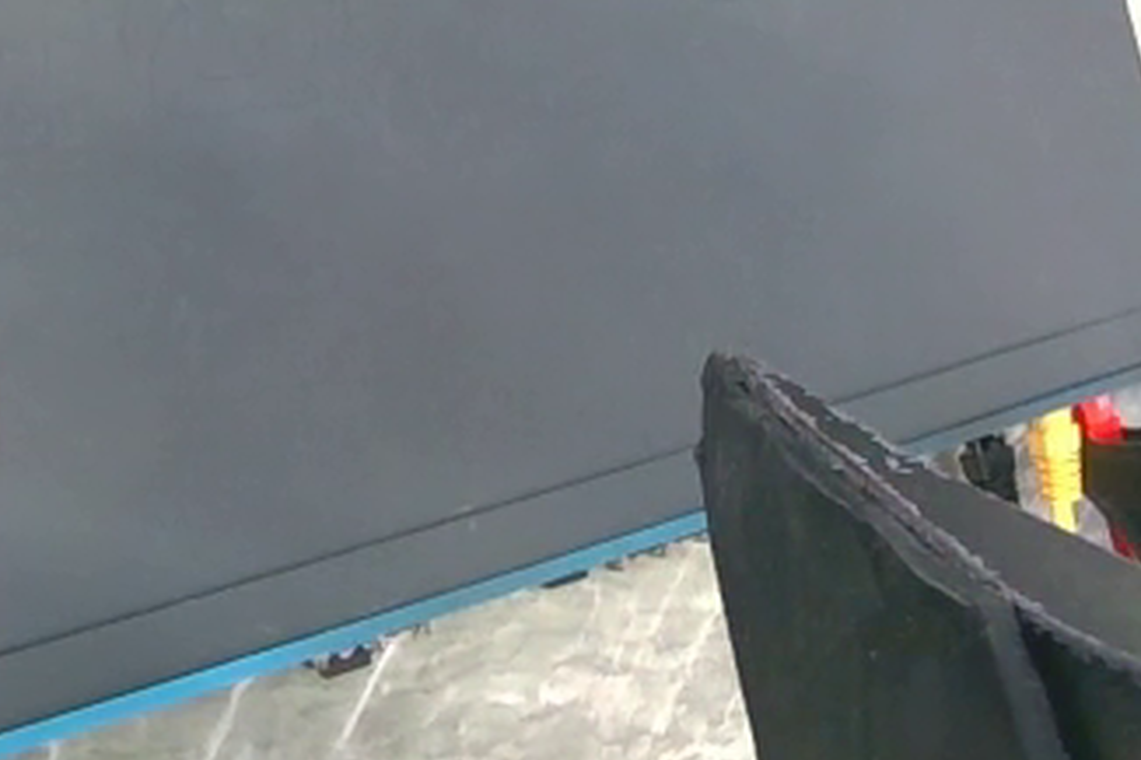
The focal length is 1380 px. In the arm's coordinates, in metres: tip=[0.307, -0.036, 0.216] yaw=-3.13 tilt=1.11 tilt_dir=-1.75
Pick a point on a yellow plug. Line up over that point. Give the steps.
Yellow plug: at (1055, 436)
Going straight down, the gripper lands at: (99, 427)
Gap right in the picture ~ 0.281 m
Gap up in the picture ~ 0.005 m
Picture right, in the arm's axes = (cos(yaw), sin(yaw)) = (cos(-3.13), sin(-3.13)) = (-1.000, -0.012)
Picture up, in the arm's axes = (-sin(yaw), cos(yaw)) = (0.012, -1.000)
Move = gap right * picture right + gap up * picture up = 0.281 * (-1.000, -0.012) + 0.005 * (0.012, -1.000) = (-0.281, -0.008) m
New position = tip + move = (0.307, -0.036) + (-0.281, -0.008) = (0.026, -0.044) m
Distance to move = sqrt((-0.281)**2 + (-0.008)**2) = 0.281 m
Lined up to begin with (within 0.02 m)? 0.281 >= 0.02, so no
